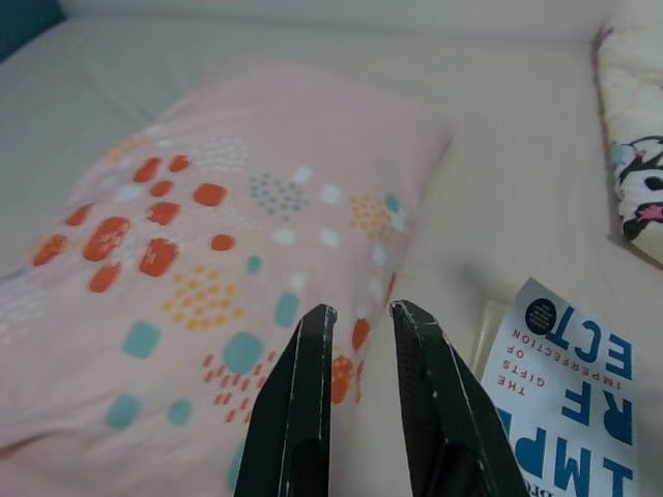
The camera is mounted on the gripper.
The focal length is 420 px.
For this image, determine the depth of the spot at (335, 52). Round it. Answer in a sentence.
Seen from the camera, the spot at (335, 52) lies at a depth of 85 centimeters.
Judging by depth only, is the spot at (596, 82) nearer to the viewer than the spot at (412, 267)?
No.
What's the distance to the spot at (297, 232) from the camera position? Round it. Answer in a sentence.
Seen from the camera, the spot at (297, 232) lies at a depth of 39 centimeters.
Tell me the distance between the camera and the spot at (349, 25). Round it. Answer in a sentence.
Seen from the camera, the spot at (349, 25) lies at a depth of 91 centimeters.
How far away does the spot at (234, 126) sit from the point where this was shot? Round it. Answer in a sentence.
The camera sees the spot at (234, 126) at a depth of 47 centimeters.
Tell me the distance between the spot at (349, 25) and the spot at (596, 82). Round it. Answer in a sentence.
Taking depth into account, the spot at (349, 25) and the spot at (596, 82) are 50 centimeters apart.
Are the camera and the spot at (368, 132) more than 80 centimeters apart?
No.
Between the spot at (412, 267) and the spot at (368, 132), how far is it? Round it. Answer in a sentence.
A string stretched from the spot at (368, 132) to the spot at (412, 267) would measure 17 centimeters.
